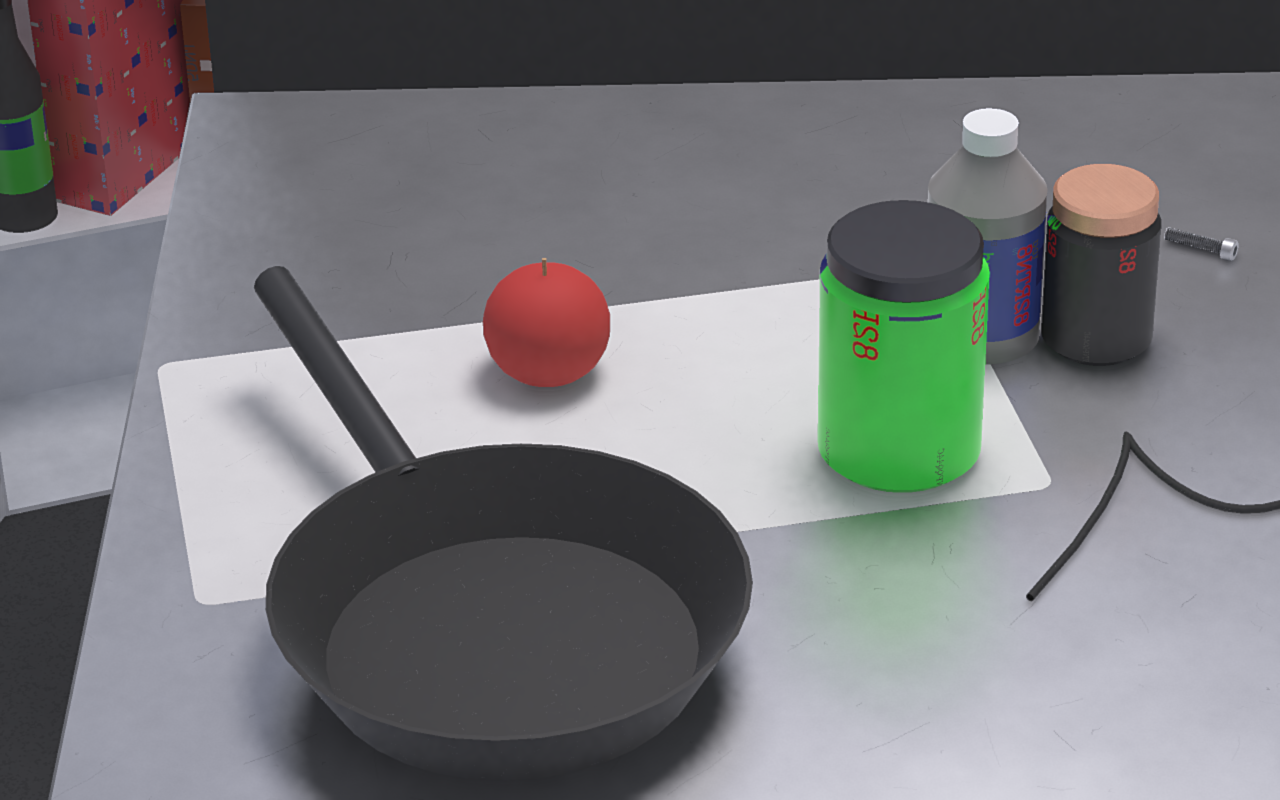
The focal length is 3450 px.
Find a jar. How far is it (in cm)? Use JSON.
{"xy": [1101, 264], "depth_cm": 188.2}
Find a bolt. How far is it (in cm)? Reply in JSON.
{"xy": [1204, 243], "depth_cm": 201.7}
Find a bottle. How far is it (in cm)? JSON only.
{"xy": [1004, 224], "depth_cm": 187.8}
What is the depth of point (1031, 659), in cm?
171.2
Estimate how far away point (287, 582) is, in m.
1.714
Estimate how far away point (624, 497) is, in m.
1.781
